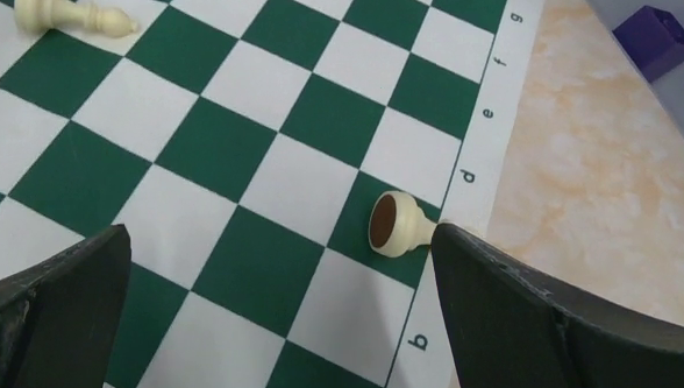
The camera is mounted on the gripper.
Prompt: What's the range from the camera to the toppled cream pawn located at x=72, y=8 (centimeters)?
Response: 19.6

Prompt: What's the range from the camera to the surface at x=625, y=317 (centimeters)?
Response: 8.9

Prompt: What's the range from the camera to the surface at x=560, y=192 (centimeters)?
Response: 22.8

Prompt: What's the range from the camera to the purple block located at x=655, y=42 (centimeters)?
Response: 30.5

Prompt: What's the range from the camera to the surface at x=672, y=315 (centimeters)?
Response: 21.4

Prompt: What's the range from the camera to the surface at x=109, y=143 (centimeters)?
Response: 18.7

